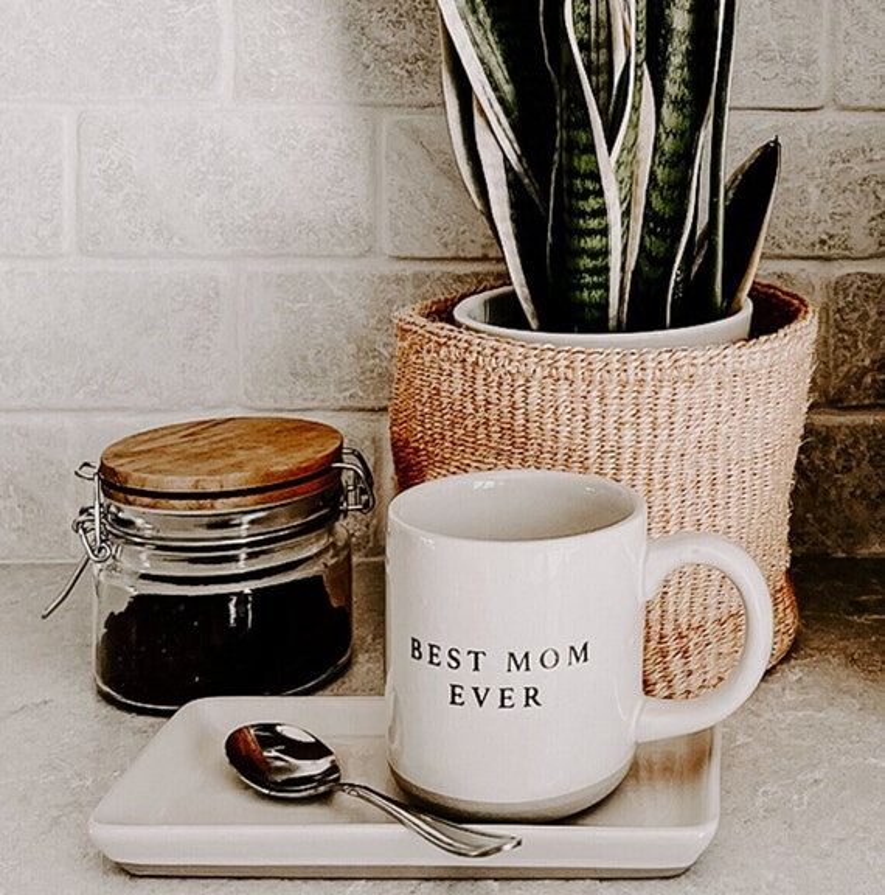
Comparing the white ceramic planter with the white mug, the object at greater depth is the white ceramic planter.
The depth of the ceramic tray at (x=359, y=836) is 716 mm.
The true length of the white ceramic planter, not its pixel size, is 121 mm.
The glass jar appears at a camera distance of 844 mm.
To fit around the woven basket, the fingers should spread 169 mm.
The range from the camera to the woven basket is 813 mm.
